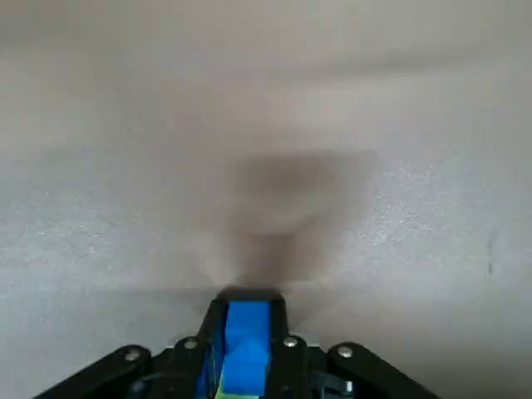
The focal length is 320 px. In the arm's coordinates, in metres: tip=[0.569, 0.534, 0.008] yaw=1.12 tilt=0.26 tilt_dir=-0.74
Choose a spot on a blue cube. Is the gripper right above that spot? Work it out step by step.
Blue cube: pixel (247, 344)
Spot straight below the gripper: (249, 313)
Error right in the picture ≈ 0.003 m
Error up in the picture ≈ 0.012 m, after correcting for the viewing angle (in raw pixels, the point is below the landing spot)
Picture right, in the arm's axes = (cos(yaw), sin(yaw)) = (cos(1.12), sin(1.12)) = (0.436, 0.900)
Picture up, in the arm's axes = (-sin(yaw), cos(yaw)) = (-0.900, 0.436)
Move = error right · picture right + error up · picture up = 0.003 · (0.436, 0.900) + 0.012 · (-0.900, 0.436) = (-0.009, 0.008) m
Goal = tip + move = (0.569, 0.534) + (-0.009, 0.008) = (0.560, 0.542) m
Distance to move = √((-0.009)² + 0.008²) = 0.012 m
Lined up (within 0.02 m)? 0.012 < 0.02, so yes
